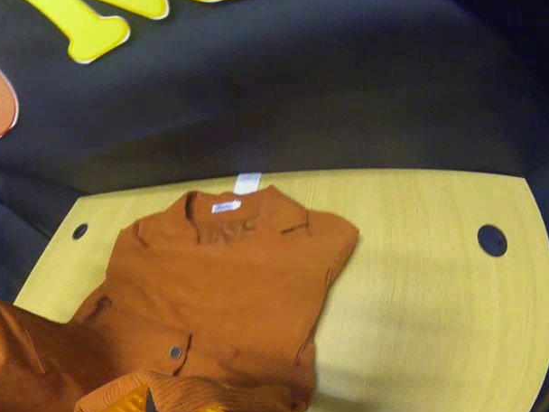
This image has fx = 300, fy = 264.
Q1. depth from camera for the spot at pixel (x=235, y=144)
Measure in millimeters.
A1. 485 millimeters

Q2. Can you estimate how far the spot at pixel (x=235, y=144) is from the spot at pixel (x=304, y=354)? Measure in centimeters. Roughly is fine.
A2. 38 centimeters

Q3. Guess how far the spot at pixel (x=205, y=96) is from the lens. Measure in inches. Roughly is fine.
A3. 15 inches

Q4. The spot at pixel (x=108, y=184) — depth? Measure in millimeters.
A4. 643 millimeters

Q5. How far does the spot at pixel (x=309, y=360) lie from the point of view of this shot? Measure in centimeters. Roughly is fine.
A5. 29 centimeters

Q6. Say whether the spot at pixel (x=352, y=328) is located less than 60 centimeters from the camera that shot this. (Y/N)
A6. Y

